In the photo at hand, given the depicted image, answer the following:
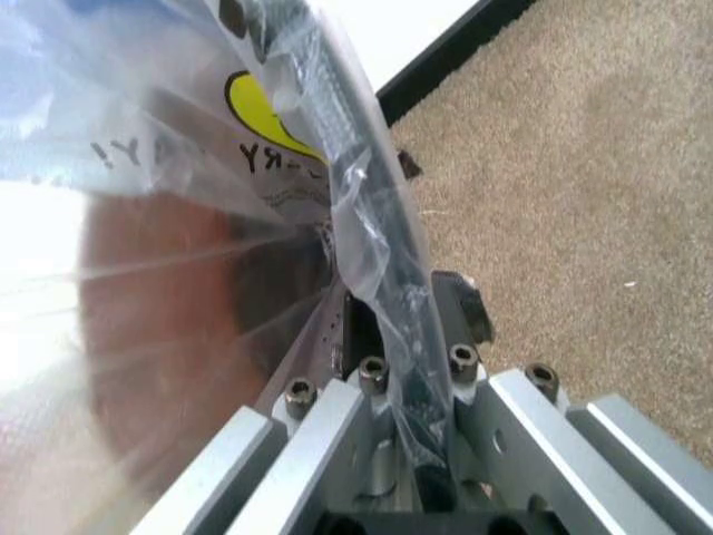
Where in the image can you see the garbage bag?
(384, 280)

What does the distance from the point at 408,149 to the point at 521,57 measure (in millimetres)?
160

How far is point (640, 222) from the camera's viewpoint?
0.332 m

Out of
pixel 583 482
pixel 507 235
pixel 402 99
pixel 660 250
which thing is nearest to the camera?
pixel 583 482

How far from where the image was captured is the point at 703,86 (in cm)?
33.6

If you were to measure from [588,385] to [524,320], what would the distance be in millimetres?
71

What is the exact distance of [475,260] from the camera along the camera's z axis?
414 mm

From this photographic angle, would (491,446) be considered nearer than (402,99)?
Yes

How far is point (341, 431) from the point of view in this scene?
0.246 ft

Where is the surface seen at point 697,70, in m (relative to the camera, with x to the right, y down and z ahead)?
(0.330, -0.145, 0.341)

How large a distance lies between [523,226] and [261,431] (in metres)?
0.382

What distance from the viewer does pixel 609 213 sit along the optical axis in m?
0.348

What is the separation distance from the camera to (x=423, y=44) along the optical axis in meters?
0.453

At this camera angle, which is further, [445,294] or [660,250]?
[660,250]

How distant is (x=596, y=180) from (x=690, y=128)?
0.079 metres

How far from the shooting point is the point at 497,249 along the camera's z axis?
40.3 cm

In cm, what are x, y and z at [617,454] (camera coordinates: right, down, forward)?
(5.1, 2.6, 6.8)

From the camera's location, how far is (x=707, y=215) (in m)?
0.307
